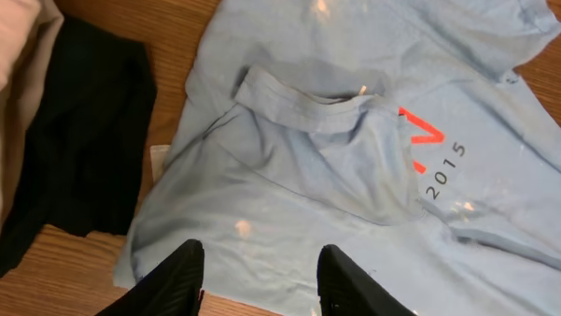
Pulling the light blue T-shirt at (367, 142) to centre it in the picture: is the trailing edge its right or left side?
right

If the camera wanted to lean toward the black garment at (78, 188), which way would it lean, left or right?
left

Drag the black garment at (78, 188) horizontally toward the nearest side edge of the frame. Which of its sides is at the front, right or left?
left

